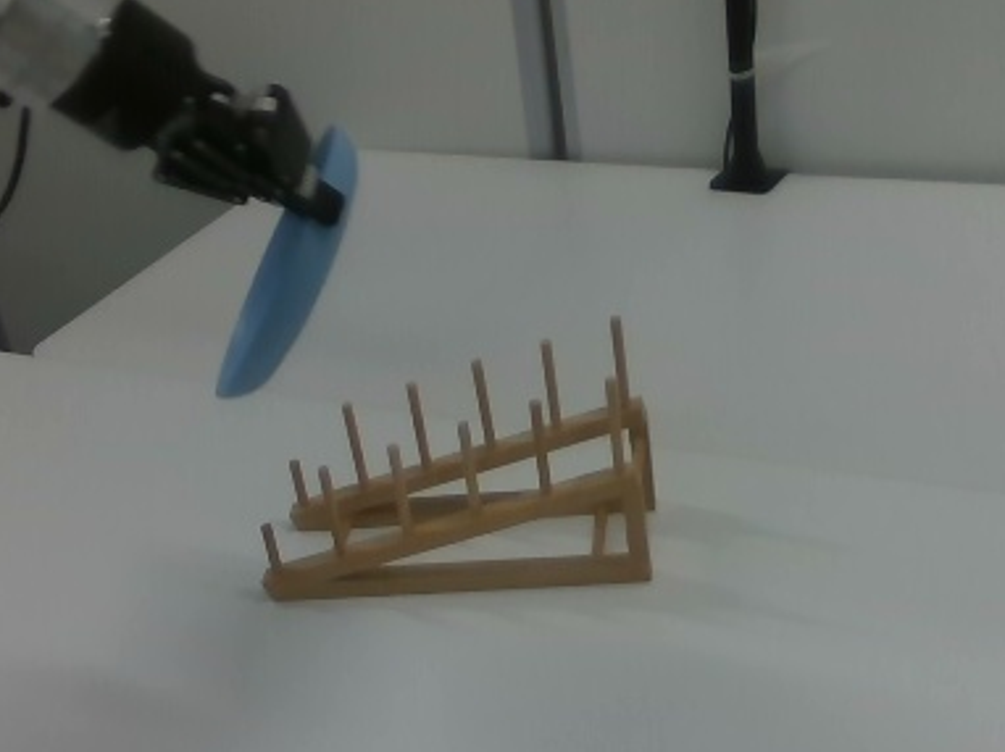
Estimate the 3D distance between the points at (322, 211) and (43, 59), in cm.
19.4
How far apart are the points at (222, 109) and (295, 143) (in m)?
0.057
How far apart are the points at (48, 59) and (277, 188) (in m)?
0.158
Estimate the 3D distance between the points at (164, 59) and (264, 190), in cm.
11.0
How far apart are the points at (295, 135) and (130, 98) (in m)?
0.097
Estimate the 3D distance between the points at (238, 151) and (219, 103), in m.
0.036
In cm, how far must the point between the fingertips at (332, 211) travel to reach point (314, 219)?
1.4
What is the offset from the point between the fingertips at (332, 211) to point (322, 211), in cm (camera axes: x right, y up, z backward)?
-0.5, -0.3, 1.6
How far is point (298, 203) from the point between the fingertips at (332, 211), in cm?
2.8
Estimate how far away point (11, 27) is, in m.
0.820
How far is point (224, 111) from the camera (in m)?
0.889
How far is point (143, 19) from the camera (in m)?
0.870
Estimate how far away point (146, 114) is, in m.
0.875
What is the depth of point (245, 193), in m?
0.970
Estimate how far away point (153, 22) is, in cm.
87.6
